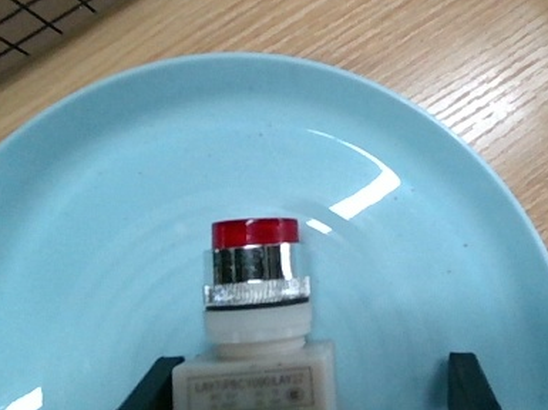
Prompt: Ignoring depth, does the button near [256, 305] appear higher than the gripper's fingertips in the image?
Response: yes

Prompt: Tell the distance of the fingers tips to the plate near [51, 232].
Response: 9.0 centimetres

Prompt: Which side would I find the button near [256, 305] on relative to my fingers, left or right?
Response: left

